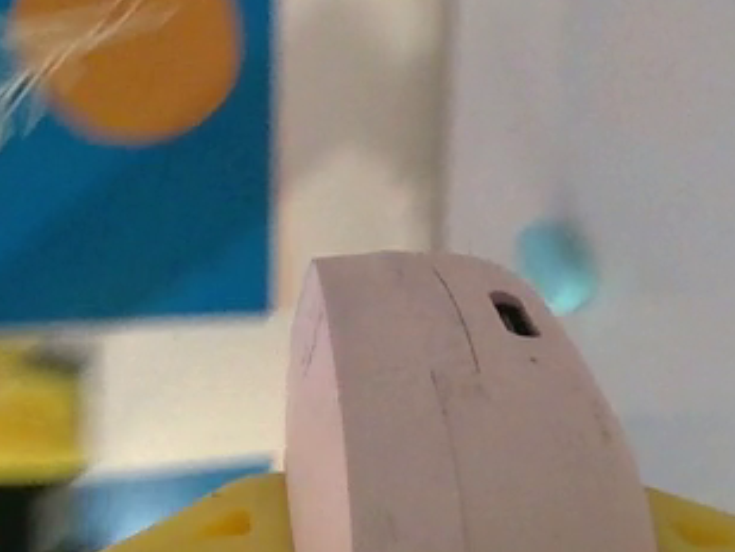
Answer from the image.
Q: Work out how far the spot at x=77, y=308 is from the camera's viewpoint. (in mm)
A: 740 millimeters
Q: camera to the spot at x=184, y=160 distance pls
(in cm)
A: 73.5 centimeters
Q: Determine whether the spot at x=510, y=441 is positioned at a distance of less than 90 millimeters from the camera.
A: yes
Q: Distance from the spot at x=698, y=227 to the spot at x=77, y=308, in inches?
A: 19.4 inches
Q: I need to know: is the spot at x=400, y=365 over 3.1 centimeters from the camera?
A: yes
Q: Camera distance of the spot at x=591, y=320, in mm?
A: 527 millimeters
